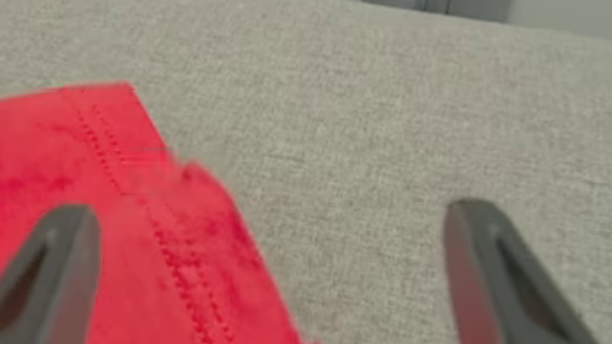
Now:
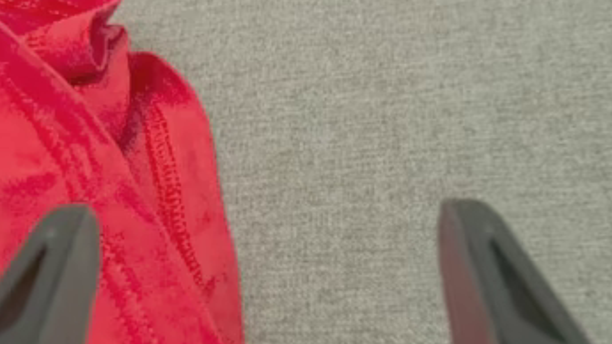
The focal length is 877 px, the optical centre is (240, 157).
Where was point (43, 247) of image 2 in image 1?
on the gripper
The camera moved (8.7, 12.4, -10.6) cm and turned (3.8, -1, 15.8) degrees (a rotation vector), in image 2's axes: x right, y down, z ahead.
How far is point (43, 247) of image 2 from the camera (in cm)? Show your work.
In image 1: it moves with the camera, so can't triangulate
Estimated depth: about 9.9 cm
